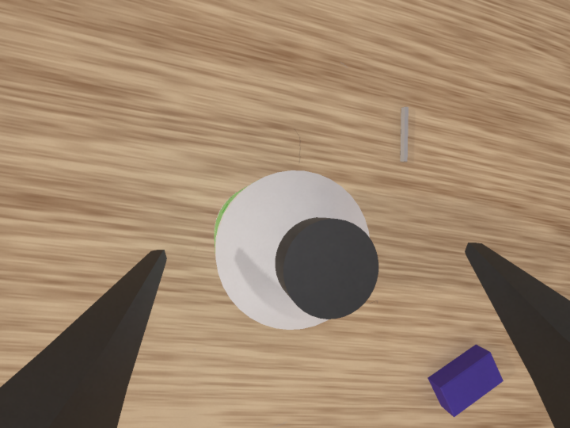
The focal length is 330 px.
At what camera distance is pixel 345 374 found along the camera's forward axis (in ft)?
0.827

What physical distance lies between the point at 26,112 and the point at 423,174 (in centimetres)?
27.5

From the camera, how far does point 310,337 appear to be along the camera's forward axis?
0.245 meters

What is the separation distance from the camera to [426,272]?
26.5cm

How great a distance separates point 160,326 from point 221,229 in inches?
5.02

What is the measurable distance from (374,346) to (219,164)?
0.180m

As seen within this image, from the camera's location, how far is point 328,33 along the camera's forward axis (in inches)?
9.56

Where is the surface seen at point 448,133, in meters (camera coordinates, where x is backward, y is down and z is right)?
(-0.266, -0.064, 0.130)

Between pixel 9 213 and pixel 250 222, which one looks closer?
pixel 250 222

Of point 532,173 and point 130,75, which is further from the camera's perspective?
point 532,173

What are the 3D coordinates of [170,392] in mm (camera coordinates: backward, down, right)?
(-225, 121, -77)

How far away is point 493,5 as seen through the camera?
27.2cm

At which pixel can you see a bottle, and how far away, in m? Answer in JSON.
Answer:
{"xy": [305, 256], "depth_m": 0.097}

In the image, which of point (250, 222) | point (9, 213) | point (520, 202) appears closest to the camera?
point (250, 222)

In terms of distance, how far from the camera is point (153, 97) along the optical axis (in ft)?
0.717

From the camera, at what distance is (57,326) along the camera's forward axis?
210 mm

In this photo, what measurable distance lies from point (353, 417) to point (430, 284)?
0.118m

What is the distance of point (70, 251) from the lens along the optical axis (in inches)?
8.27

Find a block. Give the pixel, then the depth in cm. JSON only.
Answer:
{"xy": [465, 380], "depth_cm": 25.5}
